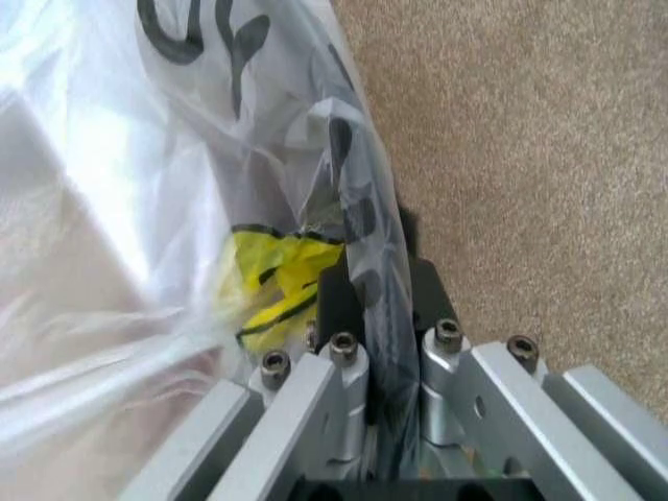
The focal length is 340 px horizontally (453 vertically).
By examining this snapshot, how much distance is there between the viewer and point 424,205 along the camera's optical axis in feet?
1.07

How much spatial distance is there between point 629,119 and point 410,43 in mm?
195

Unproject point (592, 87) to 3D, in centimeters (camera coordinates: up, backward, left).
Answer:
(10.8, -28.8, -22.5)

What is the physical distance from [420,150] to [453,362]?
0.27 metres

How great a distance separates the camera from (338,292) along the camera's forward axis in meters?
0.11

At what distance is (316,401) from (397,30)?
1.127ft

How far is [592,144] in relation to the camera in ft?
0.94

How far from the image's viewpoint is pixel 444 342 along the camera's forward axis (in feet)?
0.30

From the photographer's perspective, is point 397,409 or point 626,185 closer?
point 397,409

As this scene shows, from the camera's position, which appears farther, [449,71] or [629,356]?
[449,71]

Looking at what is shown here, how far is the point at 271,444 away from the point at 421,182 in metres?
0.29

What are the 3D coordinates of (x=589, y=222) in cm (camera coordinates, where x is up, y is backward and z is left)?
(2.0, -28.3, -21.8)

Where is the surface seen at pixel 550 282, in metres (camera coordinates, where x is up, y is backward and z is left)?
(-0.018, -0.289, -0.189)

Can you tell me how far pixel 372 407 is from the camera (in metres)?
0.10

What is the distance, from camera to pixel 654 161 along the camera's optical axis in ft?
0.89

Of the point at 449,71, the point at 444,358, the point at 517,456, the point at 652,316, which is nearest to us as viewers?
the point at 517,456

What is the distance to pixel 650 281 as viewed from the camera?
10.54 inches

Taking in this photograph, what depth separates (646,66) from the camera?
0.28 m

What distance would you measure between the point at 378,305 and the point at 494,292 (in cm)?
24.6

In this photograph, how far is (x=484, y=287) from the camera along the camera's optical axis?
1.001 ft

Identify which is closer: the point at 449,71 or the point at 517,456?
the point at 517,456

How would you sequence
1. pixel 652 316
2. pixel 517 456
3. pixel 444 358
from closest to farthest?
pixel 517 456 → pixel 444 358 → pixel 652 316

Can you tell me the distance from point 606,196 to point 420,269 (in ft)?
0.85
